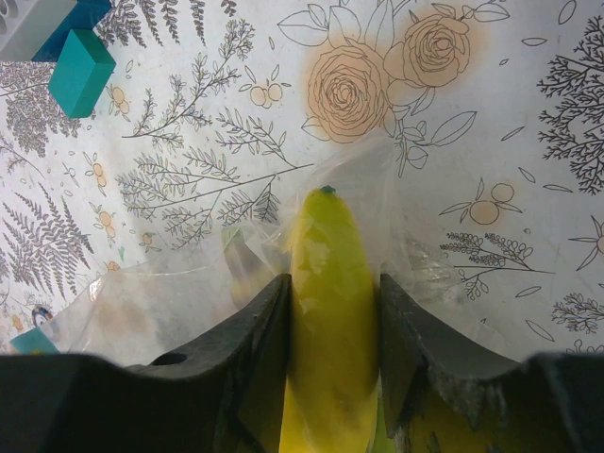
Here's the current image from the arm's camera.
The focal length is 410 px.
Q: Suppose wrapping paper unrolled sideways across the frame reached the banana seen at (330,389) first and the teal block seen at (86,63) second. Which edge, right or left, did it start at?
A: right
Q: Seen from the camera, in which direction would pushing the teal block seen at (86,63) sideways never bring it nearer to the banana: left or right?
A: left
Q: If the gripper ignored the item closer to the image's bottom edge, which of the teal block seen at (86,63) or the banana would it pick?
A: the teal block
Q: Cutting a taut straight cable from the camera to each object, which object, the banana or the teal block seen at (86,63), gets the shorter cable?
A: the banana
